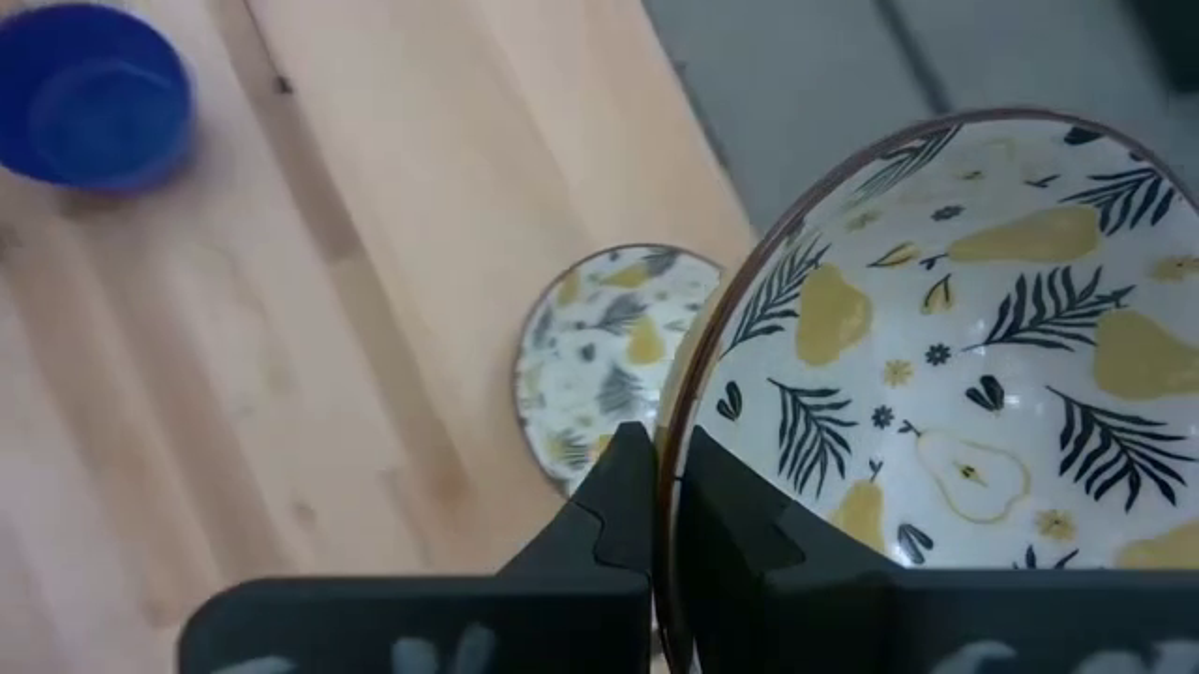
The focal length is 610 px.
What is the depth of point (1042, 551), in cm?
14.0
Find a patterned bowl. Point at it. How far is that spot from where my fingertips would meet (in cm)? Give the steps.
Where the fingertips would meet: pixel (660, 442), depth: about 10.9 cm
Patterned bowl: pixel (613, 309), depth: about 26.3 cm
Forward = object depth - fingertip depth = 26.3 - 10.9 = 15.4 cm
Right of the fingertips: about -0.5 cm
Down from the fingertips: about -3.1 cm
Straight-line distance = sqrt(forward^2 + right^2 + down^2) = sqrt(15.4^2 + (-0.5)^2 + (-3.1)^2) = 15.7 cm
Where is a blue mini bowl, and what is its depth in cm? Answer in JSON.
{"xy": [98, 111], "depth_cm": 40.6}
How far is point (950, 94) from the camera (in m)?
1.595
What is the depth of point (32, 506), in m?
0.360
